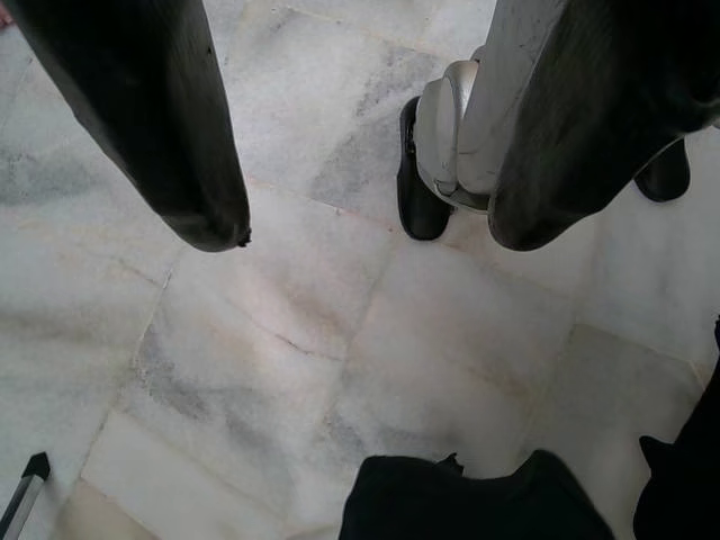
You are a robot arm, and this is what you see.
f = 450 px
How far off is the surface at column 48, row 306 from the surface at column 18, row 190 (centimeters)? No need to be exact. 19 centimeters or so.
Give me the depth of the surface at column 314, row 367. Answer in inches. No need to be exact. About 26 inches.
